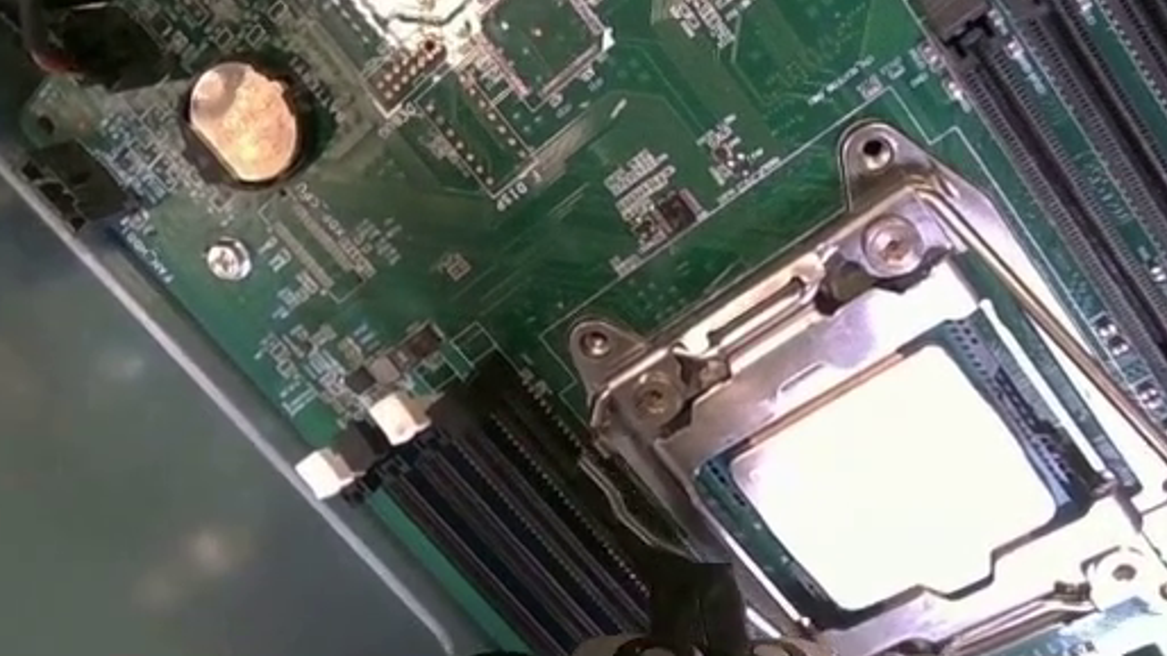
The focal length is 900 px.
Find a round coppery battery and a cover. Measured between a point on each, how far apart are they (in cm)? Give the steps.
Round coppery battery: pixel (250, 121), depth ≈ 14.7 cm
Cover: pixel (818, 359), depth ≈ 14.2 cm
Offset across the image ≈ 10.0 cm
Depth offset = 14.7 - 14.2 = 0.5 cm
Straight-line distance = sqrt(offset across the image^2 + depth offset^2) = sqrt(10.0^2 + 0.5^2) = 10.0 cm
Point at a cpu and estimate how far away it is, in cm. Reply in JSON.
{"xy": [888, 464], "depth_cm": 14.6}
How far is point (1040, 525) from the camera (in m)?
0.146
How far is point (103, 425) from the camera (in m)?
0.162
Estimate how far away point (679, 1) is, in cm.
13.2
